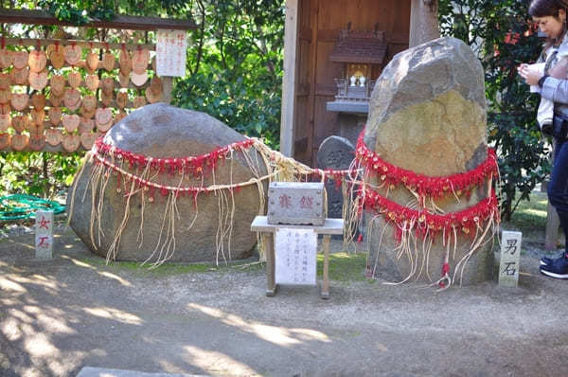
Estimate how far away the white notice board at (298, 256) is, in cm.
446.9
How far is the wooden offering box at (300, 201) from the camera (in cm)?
441.0
